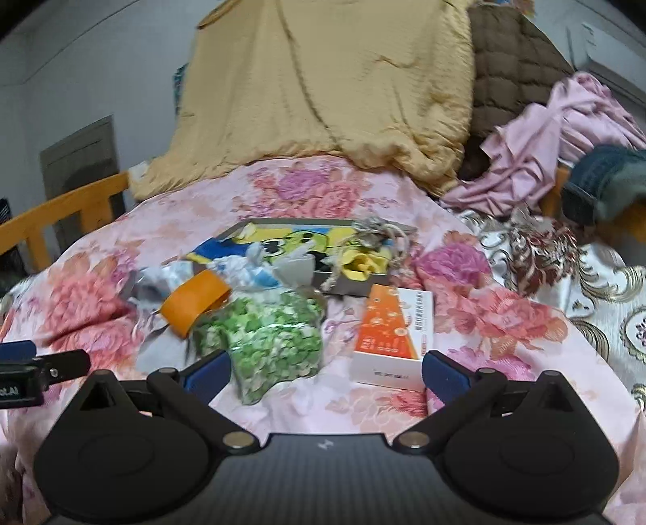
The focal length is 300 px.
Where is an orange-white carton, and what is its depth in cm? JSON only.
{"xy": [395, 332], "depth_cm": 29.7}
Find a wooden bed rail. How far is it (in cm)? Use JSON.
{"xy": [91, 199], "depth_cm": 60.5}
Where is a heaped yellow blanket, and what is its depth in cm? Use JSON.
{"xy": [371, 82], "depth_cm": 90.2}
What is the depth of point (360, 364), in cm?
28.0
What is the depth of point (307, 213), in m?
0.731
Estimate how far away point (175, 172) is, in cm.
86.1
